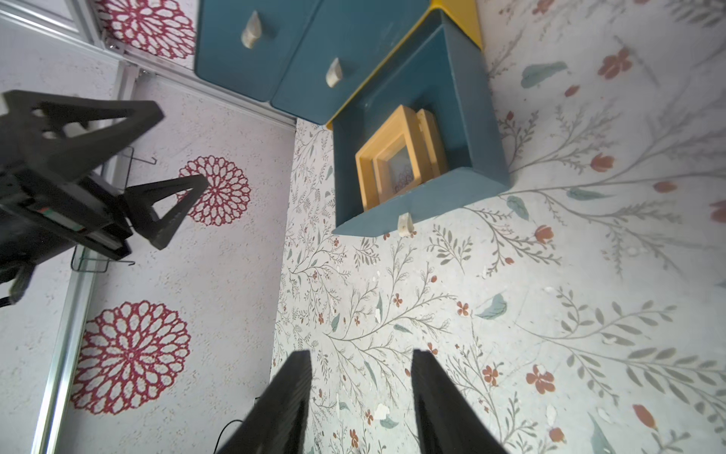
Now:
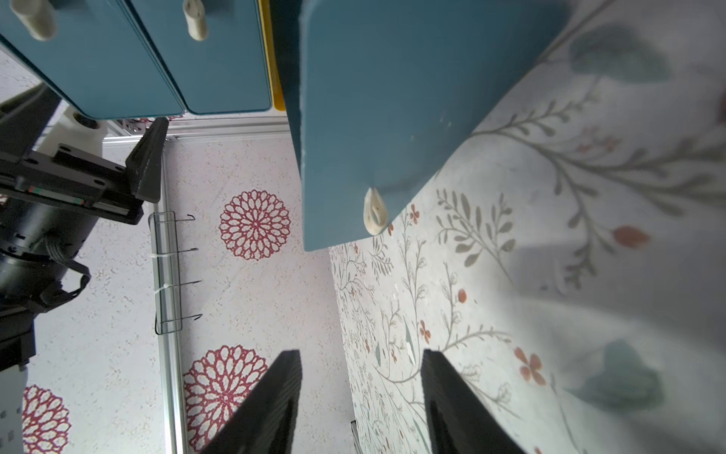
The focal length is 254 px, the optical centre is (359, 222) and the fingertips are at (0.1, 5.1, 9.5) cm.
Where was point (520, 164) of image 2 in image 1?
[481, 227]
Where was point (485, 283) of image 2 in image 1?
[450, 273]
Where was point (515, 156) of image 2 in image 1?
[480, 223]
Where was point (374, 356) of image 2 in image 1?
[329, 325]
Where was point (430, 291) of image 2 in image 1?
[411, 276]
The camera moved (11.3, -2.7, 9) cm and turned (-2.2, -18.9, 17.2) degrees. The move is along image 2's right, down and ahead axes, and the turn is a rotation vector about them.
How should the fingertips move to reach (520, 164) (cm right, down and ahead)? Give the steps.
In image 1: (481, 227)
Lens distortion: small
Without the rotation = (481, 227) rotated by (2.2, 18.9, -17.2) degrees = (601, 157)
Parallax in x = 601 - 520 = 81 px
Pixels from centre = 601 - 359 = 242 px
Depth = (focal length * move right - pixels from centre * move ahead) / parallax = (254 * 11.3 - 242 * 9) / 81 = (2870.2 - 2178) / 81 = 692.2 / 81 = 8.5 cm
Right of the camera = (x - centre x) * depth / focal length = (520 - 359) * 8.5 / 254 = 5.4 cm
Down from the camera = (y - centre y) * depth / focal length = (164 - 222) * 8.5 / 254 = -1.9 cm
Offset = (right, down, depth) - fingertips = (5.4, -1.9, 8.5) - (0.1, 5.1, 9.5) = (5.3, -7.0, -1.0) cm
If I closed now, would that point be between the fingertips? no
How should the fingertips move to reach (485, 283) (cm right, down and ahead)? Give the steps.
In image 1: (450, 273)
Lens distortion: small
Without the rotation = (450, 273) rotated by (2.2, 18.9, -17.2) degrees = (573, 223)
Parallax in x = 573 - 485 = 88 px
Pixels from centre = 573 - 359 = 214 px
Depth = (focal length * move right - pixels from centre * move ahead) / parallax = (254 * 11.3 - 214 * 9) / 88 = (2870.2 - 1926) / 88 = 944.2 / 88 = 10.7 cm
Right of the camera: about 5.3 cm
Down from the camera: about 2.4 cm
Offset = (right, down, depth) - fingertips = (5.3, 2.4, 10.7) - (0.1, 5.1, 9.5) = (5.2, -2.7, 1.2) cm
If I closed now, would that point be between the fingertips? no
